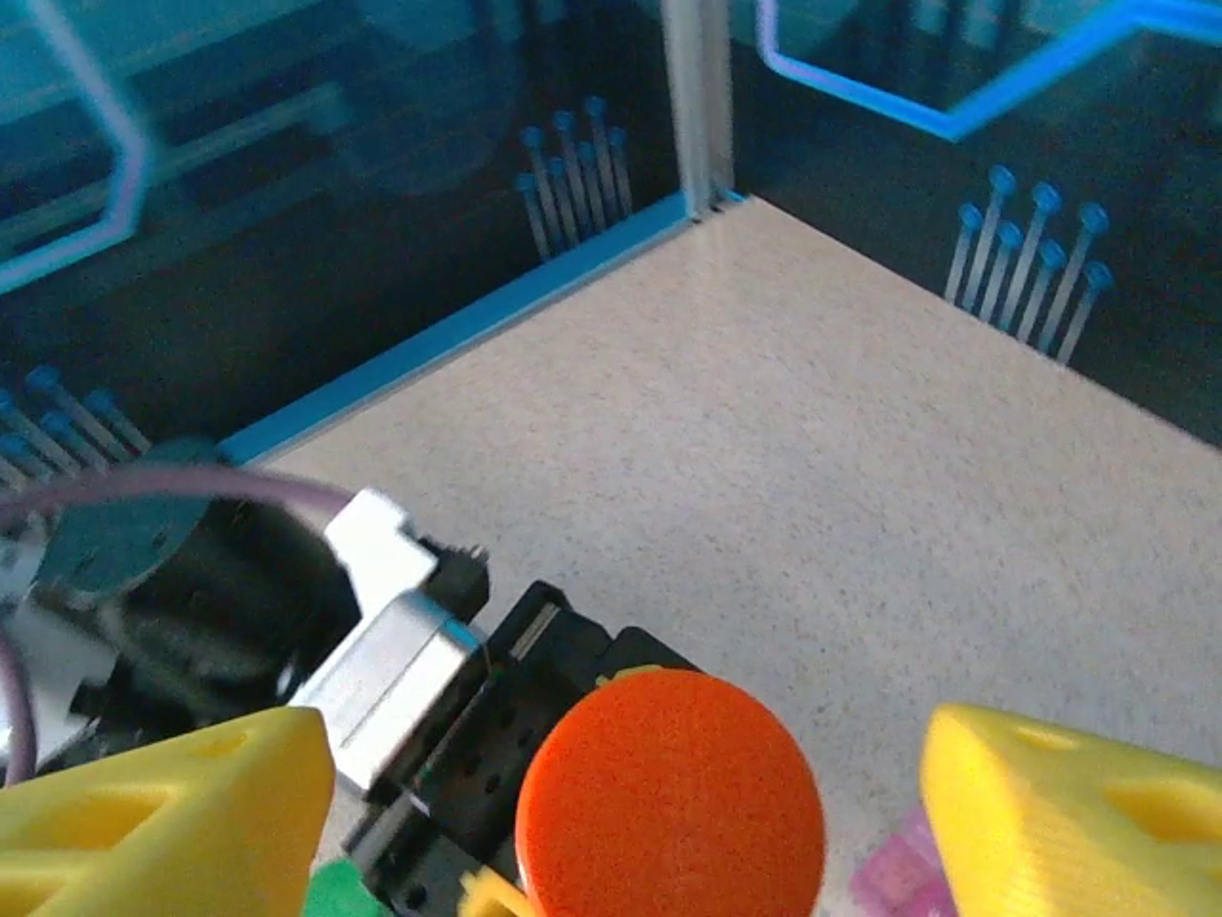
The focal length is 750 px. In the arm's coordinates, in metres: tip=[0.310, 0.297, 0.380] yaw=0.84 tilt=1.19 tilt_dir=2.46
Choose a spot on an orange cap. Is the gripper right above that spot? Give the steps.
Orange cap: pixel (669, 803)
Going straight down, the gripper lands at: (654, 830)
Gap right in the image: about 0.003 m
Gap up in the image: about 0.004 m
Image right, in the arm's axes = (cos(yaw), sin(yaw)) = (cos(0.84), sin(0.84)) = (0.667, 0.745)
Image up, in the arm's axes = (-sin(yaw), cos(yaw)) = (-0.745, 0.667)
Move = gap right * image right + gap up * image up = 0.003 * (0.667, 0.745) + 0.004 * (-0.745, 0.667) = (-0.001, 0.005) m
New position = tip + move = (0.310, 0.297) + (-0.001, 0.005) = (0.309, 0.302) m
Distance to move = sqrt((-0.001)^2 + 0.005^2) = 0.005 m
Lined up (within 0.02 m)? 0.005 < 0.02, so yes
